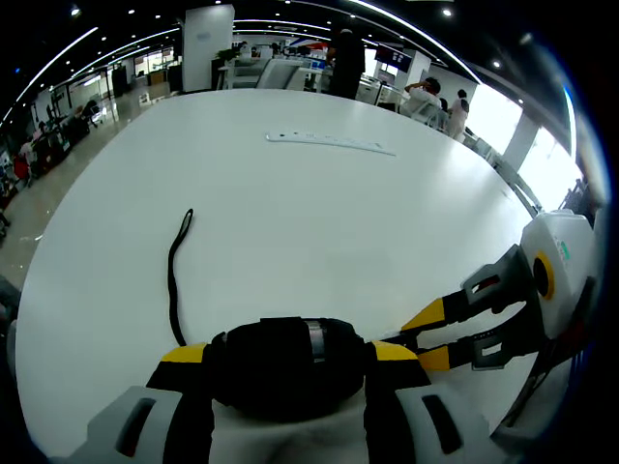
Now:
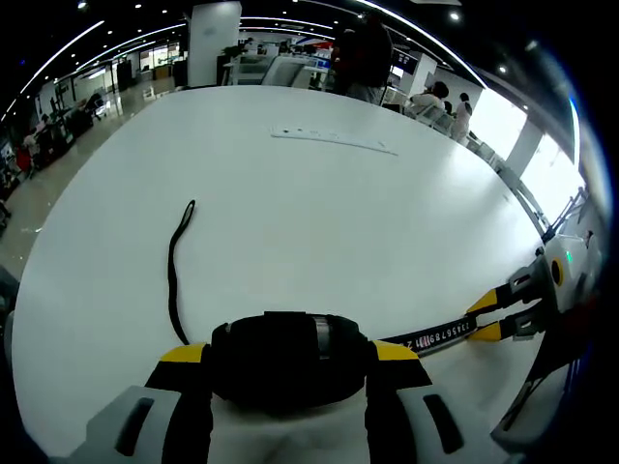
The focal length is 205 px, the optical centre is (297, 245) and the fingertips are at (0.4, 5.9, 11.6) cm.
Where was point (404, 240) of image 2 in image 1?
[404, 242]
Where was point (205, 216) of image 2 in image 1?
[203, 223]
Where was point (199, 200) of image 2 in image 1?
[197, 208]
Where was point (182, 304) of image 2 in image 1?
[182, 312]
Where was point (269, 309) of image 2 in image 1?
[265, 316]
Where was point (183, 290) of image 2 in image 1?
[183, 299]
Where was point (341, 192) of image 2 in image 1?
[340, 196]
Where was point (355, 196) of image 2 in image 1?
[354, 199]
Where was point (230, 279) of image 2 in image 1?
[230, 287]
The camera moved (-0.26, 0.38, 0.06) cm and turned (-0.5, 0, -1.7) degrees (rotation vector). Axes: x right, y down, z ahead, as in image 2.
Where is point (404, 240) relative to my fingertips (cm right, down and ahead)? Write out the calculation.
Same point in image 1: (404, 242)
Lens distortion: small
Corrected for the turn = (404, 242) rotated by (0.5, 0, 1.7) degrees = (404, 243)
Parallax in y = 243 − 240 = 3 px, too small to triangulate
Depth ≈ 24.1 cm
Right of the camera ≈ 14.0 cm
Down from the camera ≈ -0.7 cm
Offset = (right, down, depth) − fingertips = (14.0, -0.7, 24.1) − (0.4, 5.9, 11.6) = (13.6, -6.6, 12.5) cm
Would the fingertips close on that exact spot? no
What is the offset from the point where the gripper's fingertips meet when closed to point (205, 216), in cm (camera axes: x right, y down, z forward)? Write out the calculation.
Same point in image 1: (203, 223)
Lens distortion: small
Corrected for the turn = (203, 223) rotated by (0.5, 0, 1.7) degrees = (204, 218)
Parallax in y = 218 − 216 = 2 px, too small to triangulate
Depth ≈ 21.2 cm
Right of the camera ≈ -10.3 cm
Down from the camera ≈ -3.3 cm
Offset = (right, down, depth) − fingertips = (-10.3, -3.3, 21.2) − (0.4, 5.9, 11.6) = (-10.7, -9.2, 9.6) cm
Would the fingertips close on that exact spot? no
